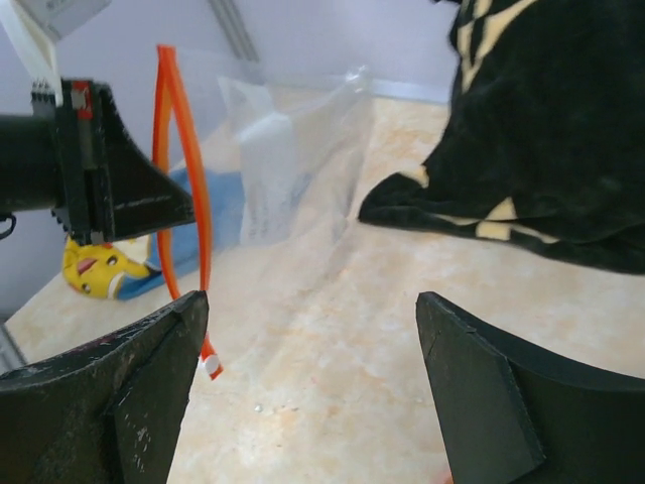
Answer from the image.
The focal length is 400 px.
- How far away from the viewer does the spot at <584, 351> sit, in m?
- 0.359 metres
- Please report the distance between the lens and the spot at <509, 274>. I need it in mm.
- 429 millimetres
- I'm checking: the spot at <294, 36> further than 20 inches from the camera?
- Yes
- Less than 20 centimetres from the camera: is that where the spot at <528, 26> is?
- No
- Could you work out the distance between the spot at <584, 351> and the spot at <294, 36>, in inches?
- 29.4 inches
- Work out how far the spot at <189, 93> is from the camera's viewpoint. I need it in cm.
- 85.0 centimetres
